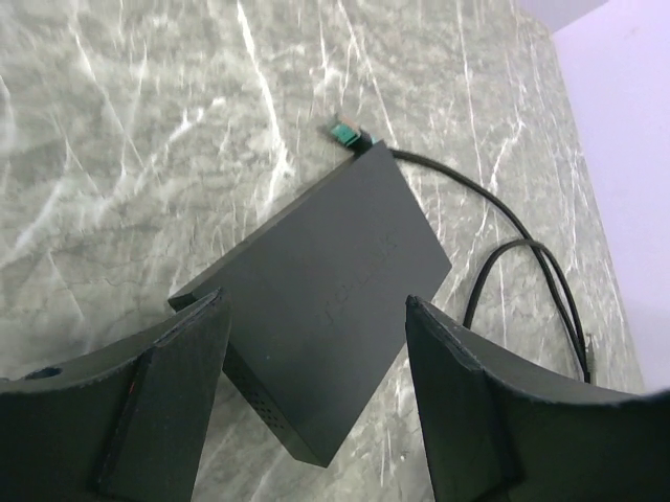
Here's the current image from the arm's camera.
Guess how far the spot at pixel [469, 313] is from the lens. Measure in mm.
327
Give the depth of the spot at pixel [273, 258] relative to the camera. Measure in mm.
182
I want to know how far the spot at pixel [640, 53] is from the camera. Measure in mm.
624
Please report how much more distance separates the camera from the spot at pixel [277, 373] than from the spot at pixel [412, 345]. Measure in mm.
34
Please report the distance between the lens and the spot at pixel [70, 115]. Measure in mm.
161
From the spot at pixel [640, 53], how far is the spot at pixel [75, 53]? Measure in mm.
770
